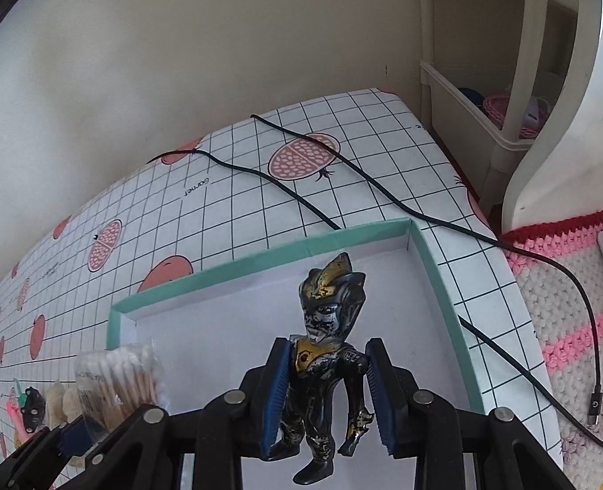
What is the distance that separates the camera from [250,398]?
0.069 metres

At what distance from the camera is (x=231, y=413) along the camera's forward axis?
0.061 m

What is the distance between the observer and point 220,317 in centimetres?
22.8

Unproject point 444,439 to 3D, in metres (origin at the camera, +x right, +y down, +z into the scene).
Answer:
(0.034, 0.046, 0.047)

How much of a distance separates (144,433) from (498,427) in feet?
0.304

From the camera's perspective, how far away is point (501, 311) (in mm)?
170

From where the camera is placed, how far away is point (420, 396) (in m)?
0.066

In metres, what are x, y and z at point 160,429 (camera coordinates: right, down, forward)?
(-0.038, 0.046, 0.052)

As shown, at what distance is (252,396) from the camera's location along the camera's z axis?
7.0 cm

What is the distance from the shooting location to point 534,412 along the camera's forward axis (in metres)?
0.120

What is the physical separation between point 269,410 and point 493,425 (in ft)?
0.207

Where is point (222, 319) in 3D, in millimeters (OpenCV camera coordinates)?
(-70, 64, 226)

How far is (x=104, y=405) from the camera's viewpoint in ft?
0.540

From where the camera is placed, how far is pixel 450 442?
45 mm

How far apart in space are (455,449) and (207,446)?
58mm

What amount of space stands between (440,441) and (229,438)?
0.051 metres
